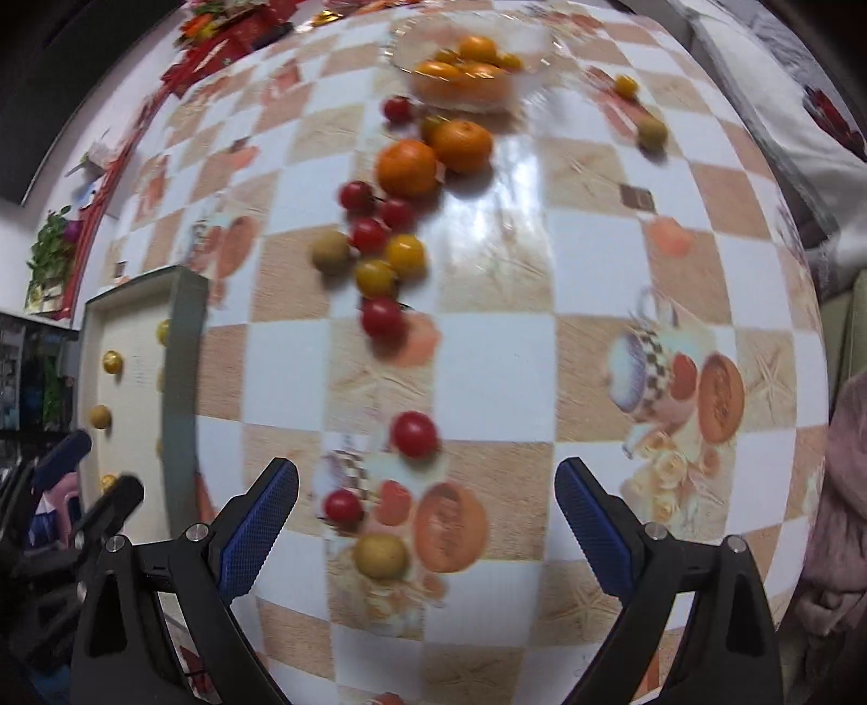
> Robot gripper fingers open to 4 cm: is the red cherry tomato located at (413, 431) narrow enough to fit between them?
Yes.
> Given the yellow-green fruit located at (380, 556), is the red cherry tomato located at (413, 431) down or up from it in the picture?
up
